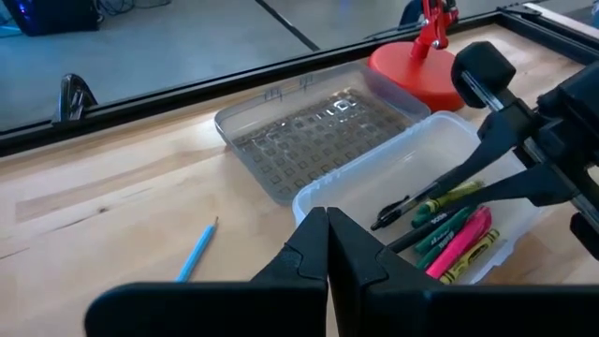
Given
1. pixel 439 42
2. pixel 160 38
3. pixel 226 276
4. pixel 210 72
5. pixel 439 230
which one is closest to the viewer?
pixel 226 276

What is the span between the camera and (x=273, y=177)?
302 mm

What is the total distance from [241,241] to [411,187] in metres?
0.172

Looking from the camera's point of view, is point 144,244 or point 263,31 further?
point 263,31

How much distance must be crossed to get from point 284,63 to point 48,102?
199.3cm

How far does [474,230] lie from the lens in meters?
0.263

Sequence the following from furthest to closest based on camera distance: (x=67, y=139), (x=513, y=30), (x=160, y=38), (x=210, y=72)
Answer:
(x=160, y=38) → (x=210, y=72) → (x=513, y=30) → (x=67, y=139)

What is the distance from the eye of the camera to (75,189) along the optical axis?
279 millimetres

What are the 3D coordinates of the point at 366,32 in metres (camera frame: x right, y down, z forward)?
(0.585, -1.255, 2.724)

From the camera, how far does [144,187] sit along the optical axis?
287mm

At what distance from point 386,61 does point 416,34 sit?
140 millimetres

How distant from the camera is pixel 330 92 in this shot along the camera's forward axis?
0.398 meters

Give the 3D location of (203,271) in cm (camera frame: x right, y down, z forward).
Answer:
(-7.7, 7.8, 23.7)

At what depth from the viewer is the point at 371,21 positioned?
9.475ft

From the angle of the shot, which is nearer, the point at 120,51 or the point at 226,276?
the point at 226,276

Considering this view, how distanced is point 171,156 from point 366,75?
0.871 feet

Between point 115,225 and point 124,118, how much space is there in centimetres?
14.2

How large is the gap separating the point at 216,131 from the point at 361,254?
0.305 metres

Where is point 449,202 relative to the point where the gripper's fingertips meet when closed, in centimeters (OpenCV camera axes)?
(11.1, 0.7, 13.7)

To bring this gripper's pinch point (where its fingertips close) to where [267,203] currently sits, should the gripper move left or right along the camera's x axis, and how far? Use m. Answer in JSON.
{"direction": "left", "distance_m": 0.042}

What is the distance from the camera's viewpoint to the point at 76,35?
2.329m

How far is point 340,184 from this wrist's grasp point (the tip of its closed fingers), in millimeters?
168

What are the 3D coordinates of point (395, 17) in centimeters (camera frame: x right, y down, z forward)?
(93.2, -153.0, 299.2)

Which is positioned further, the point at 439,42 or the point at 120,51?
the point at 120,51

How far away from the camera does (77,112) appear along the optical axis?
0.318 metres

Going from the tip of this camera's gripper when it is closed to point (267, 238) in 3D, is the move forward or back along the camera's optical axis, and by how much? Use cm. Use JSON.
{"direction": "forward", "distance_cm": 15.1}

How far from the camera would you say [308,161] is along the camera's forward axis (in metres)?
0.318
